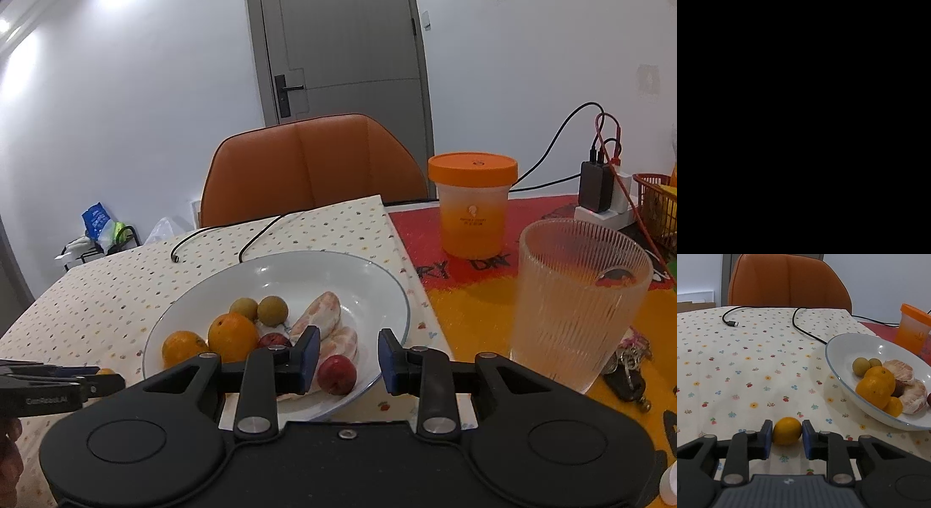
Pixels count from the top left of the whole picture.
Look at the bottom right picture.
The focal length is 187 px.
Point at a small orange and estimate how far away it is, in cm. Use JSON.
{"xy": [787, 431], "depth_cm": 13.7}
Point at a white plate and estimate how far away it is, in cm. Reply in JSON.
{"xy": [840, 348], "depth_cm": 25.5}
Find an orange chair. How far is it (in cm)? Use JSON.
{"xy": [787, 281], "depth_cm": 56.6}
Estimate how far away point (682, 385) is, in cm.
19.2
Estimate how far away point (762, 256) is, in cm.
48.1
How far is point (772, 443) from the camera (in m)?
0.153
